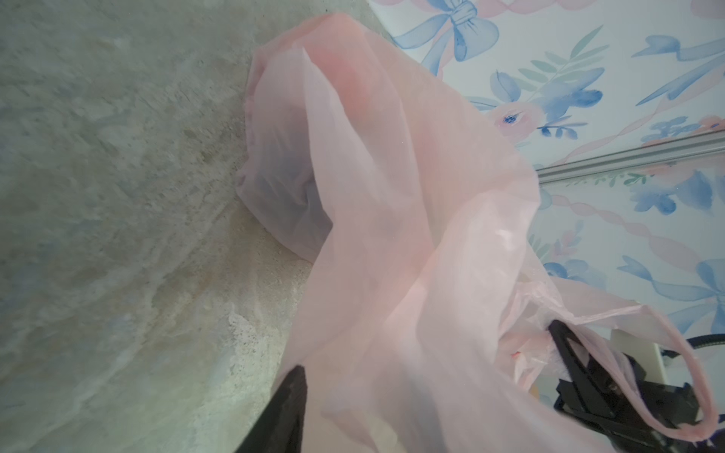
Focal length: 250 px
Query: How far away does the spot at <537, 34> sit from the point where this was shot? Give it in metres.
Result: around 0.356 metres
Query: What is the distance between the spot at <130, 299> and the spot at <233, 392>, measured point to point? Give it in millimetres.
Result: around 76 millimetres
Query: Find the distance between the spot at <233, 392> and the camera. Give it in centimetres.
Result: around 15.2 centimetres
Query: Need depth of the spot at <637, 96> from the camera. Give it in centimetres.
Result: around 44.2 centimetres
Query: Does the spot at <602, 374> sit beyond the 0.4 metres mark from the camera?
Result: no
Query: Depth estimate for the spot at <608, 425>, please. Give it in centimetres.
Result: around 23.3 centimetres
